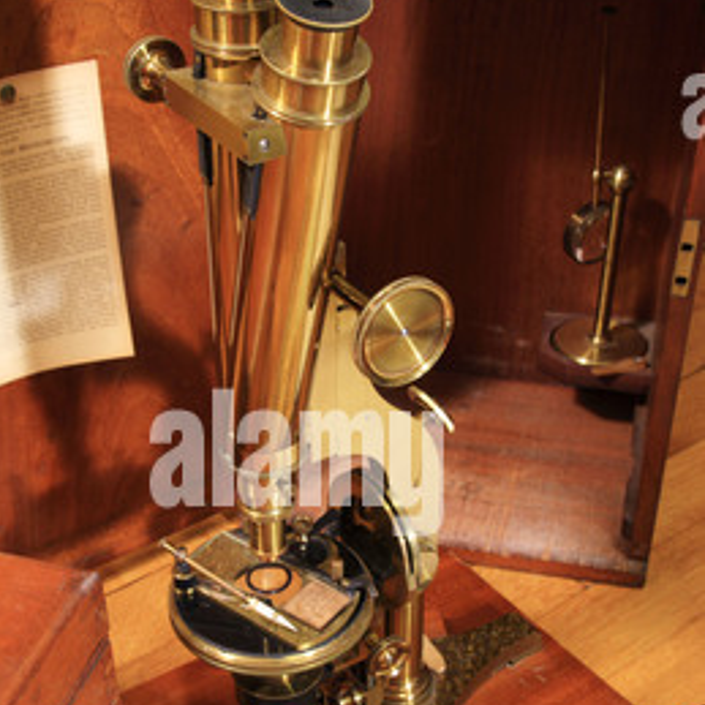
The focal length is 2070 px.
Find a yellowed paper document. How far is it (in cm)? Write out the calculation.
Pixel: (31, 224)
Edge pixels: (17, 77), (42, 368)
Apparent size = sqrt((42 - 17)^2 + (368 - 77)^2) = 292 px
True size: about 14.2 cm
Distance from the camera = focal length * true size / apparent size = 2070 * 14.2 / 292 = 100.7 cm
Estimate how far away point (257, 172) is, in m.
0.836
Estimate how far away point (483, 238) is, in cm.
121.0
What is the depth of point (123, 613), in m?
1.116
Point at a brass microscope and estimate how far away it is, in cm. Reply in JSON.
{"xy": [306, 390], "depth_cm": 90.3}
